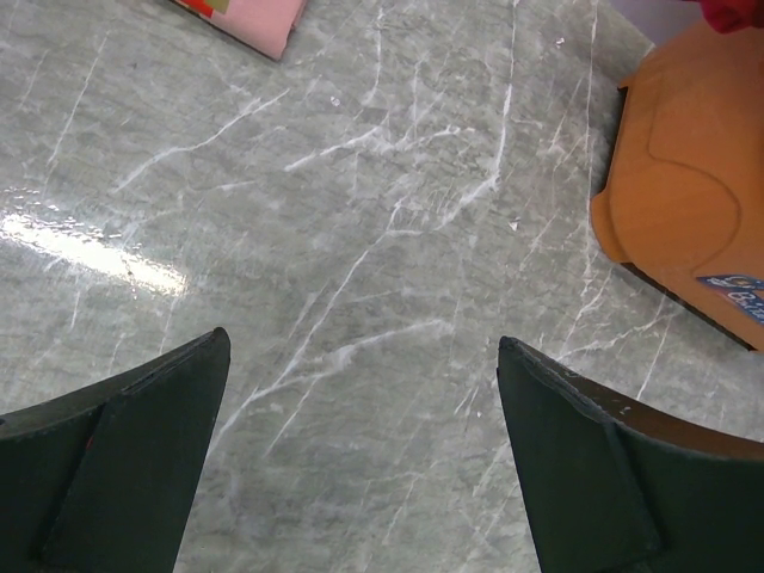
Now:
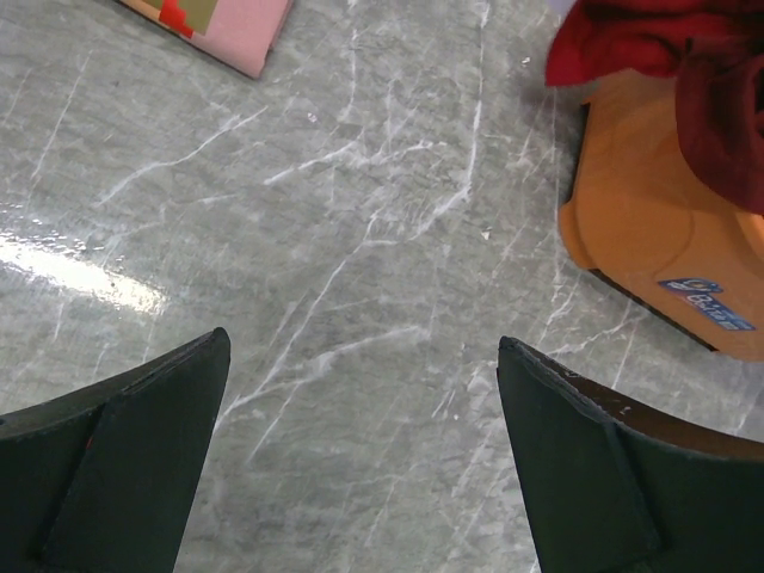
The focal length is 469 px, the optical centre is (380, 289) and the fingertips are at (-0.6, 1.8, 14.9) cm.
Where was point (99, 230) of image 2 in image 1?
[116, 217]
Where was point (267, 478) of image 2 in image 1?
[284, 473]
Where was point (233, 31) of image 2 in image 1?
[253, 10]
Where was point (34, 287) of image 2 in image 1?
[50, 274]
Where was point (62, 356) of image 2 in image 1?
[79, 345]
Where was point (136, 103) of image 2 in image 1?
[154, 85]
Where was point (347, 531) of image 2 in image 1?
[365, 529]
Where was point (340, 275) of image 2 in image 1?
[362, 265]
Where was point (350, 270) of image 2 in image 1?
[372, 261]
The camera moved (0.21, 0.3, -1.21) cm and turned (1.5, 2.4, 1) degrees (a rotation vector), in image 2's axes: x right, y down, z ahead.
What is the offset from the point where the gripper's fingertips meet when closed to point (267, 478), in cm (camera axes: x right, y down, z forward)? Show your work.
Same point in image 1: (284, 473)
Lens distortion: small
Corrected for the turn = (284, 473) rotated by (-1.5, -2.4, -1) degrees = (266, 491)
Shift in y = 491 - 478 = 13 px
Pixels from centre = 491 - 289 = 202 px
Depth = (focal length · move down - pixels from centre · move ahead) / shift = (469 · 0.3 - 202 · (-1.21)) / 13 = (140.7 - (-244.42)) / 13 = 385.12 / 13 = 29.6 cm
Right of the camera = (x - centre x) · depth / focal length = (267 - 380) · 29.6 / 469 = -7.1 cm
Down from the camera = (y - centre y) · depth / focal length = (478 - 289) · 29.6 / 469 = 11.9 cm
Offset = (right, down, depth) - fingertips = (-7.1, 11.9, 29.6) - (-0.6, 1.8, 14.9) = (-6.5, 10.1, 14.7) cm
Would closing now pinch that exact spot? no
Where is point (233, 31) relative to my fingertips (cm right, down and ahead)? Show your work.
Same point in image 1: (253, 10)
Lens distortion: small
Corrected for the turn = (253, 10) rotated by (-1.5, -2.4, -1) degrees = (229, 25)
Shift in y = 25 - 31 = -6 px, too small to triangulate
Depth by eye ≈ 30.2 cm
Right of the camera ≈ -9.6 cm
Down from the camera ≈ -16.8 cm
Offset = (right, down, depth) - fingertips = (-9.6, -16.8, 30.2) - (-0.6, 1.8, 14.9) = (-9.0, -18.6, 15.3) cm
Would closing now pinch that exact spot? no
